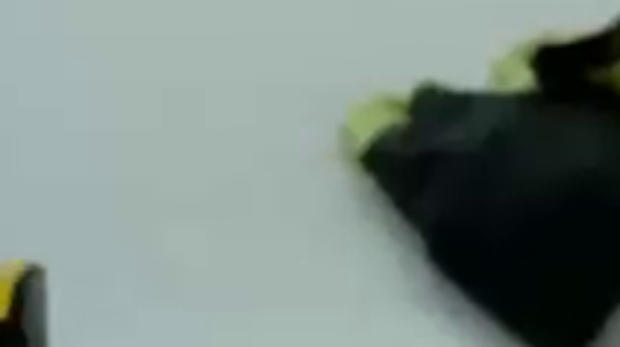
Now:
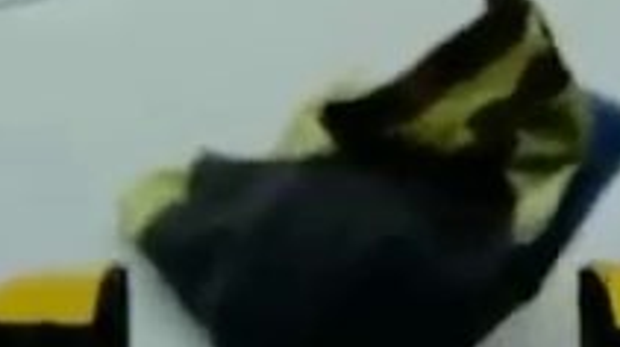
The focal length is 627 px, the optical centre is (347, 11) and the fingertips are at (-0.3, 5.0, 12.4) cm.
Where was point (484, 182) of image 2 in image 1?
out of view
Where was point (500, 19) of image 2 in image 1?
out of view
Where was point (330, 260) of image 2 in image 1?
[532, 183]
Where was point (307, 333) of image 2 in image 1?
[505, 245]
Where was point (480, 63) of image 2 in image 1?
out of view
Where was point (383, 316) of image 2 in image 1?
[580, 229]
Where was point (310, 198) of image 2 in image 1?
[521, 127]
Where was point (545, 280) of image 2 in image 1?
out of view
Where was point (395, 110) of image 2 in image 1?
[596, 57]
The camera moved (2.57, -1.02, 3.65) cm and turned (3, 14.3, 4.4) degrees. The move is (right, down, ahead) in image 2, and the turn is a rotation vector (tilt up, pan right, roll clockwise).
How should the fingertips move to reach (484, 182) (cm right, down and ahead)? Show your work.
Same point in image 1: out of view, so can't triangulate
Depth ≈ 23.0 cm
Right of the camera ≈ 5.2 cm
Down from the camera ≈ 6.5 cm
From the fingertips = (right, down, depth) - fingertips = (5.2, 6.5, 23.0) - (-0.3, 5.0, 12.4) = (5.5, 1.5, 10.6) cm
Between the fingers? no
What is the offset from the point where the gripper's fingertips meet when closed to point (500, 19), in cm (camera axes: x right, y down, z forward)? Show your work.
Same point in image 1: out of view, so can't triangulate
Depth ≈ 24.1 cm
Right of the camera = (x - centre x) × depth / focal length = (500 - 347) × 24.1 / 627 = 5.9 cm
Down from the camera = (y - centre y) × depth / focal length = (19 - 11) × 24.1 / 627 = 0.3 cm
From the fingertips = (right, down, depth) - fingertips = (5.9, 0.3, 24.1) - (-0.3, 5.0, 12.4) = (6.2, -4.7, 11.7) cm
Between the fingers? no
